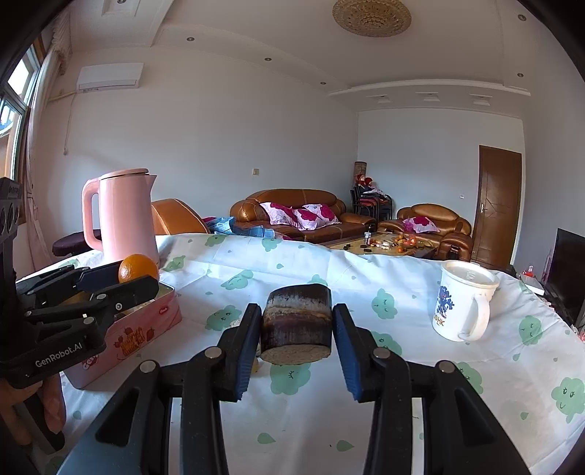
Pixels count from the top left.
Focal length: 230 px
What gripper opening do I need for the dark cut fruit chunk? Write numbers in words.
Three centimetres.
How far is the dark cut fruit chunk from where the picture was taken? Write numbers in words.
Ten centimetres.
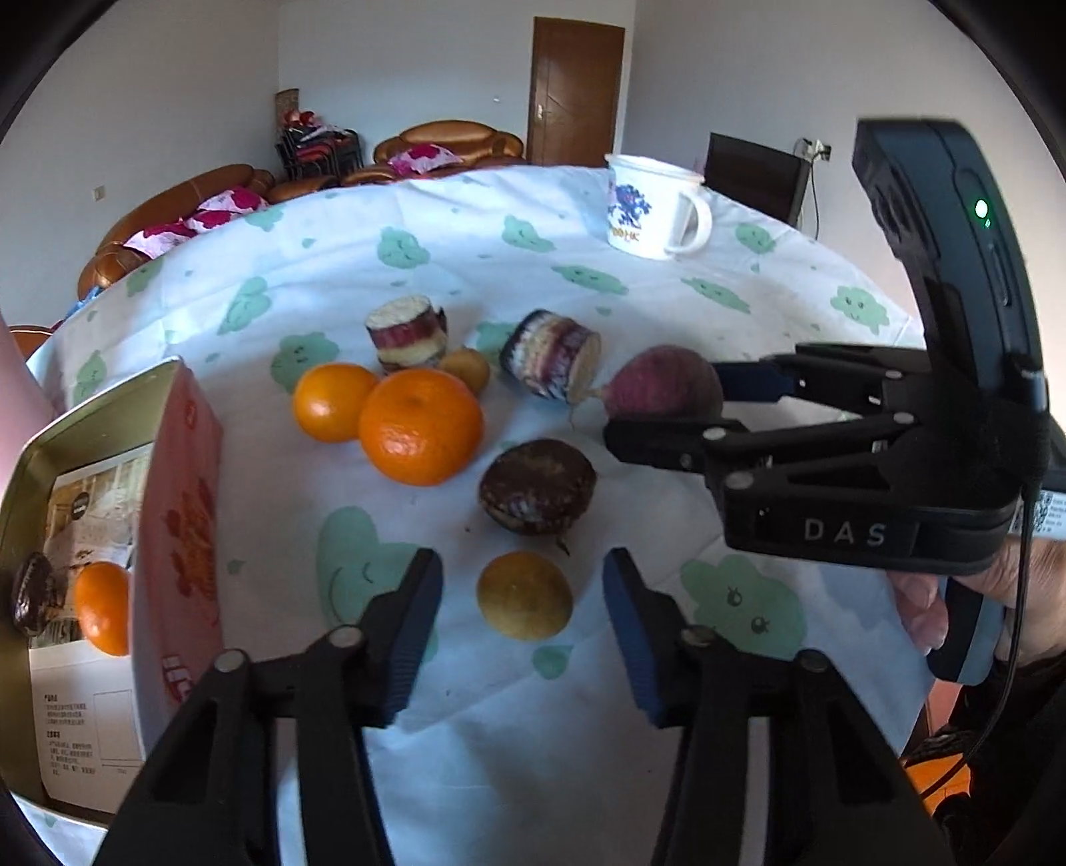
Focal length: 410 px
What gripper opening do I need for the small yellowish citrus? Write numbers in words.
Three centimetres.
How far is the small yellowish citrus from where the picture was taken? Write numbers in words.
Eleven centimetres.
